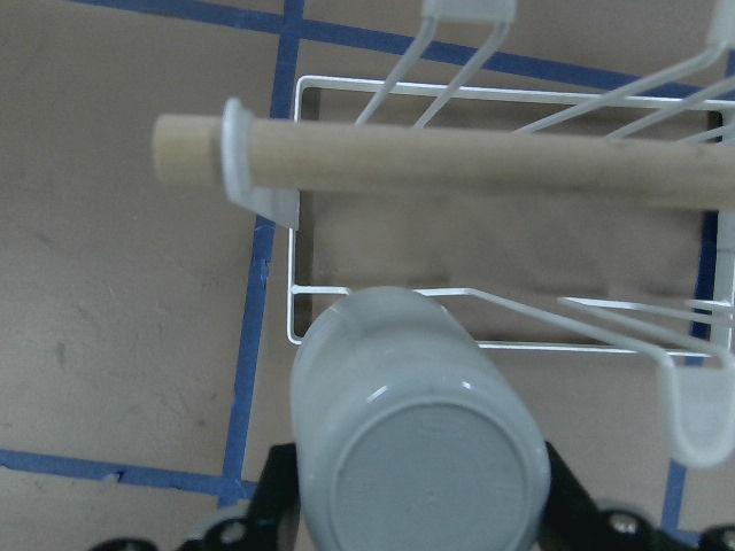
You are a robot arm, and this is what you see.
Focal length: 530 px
1. Give me the depth of the spot at (71,448). Measure in cm.
27.3cm.
2. How far is the spot at (577,428) from me, looking through this camera? Measure in cm.
28.6cm.
3. is the spot at (431,43) further away than 50cm from cam
No.
